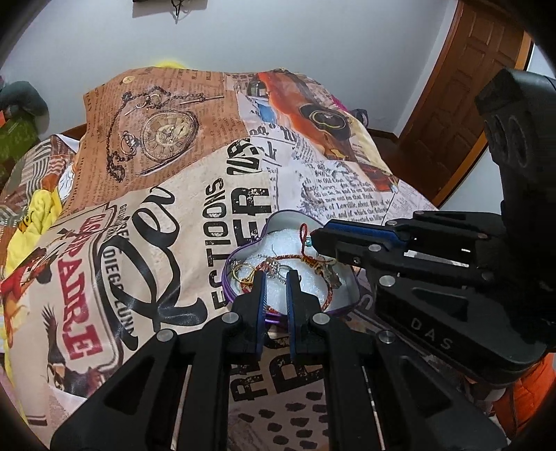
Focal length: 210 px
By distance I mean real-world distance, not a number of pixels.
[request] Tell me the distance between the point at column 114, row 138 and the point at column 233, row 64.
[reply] 102.2 cm
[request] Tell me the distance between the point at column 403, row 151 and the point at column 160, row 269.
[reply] 226.7 cm
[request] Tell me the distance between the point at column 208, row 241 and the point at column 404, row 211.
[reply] 25.8 cm
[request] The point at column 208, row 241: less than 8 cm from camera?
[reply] no
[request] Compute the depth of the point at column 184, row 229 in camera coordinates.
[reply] 19.0 cm
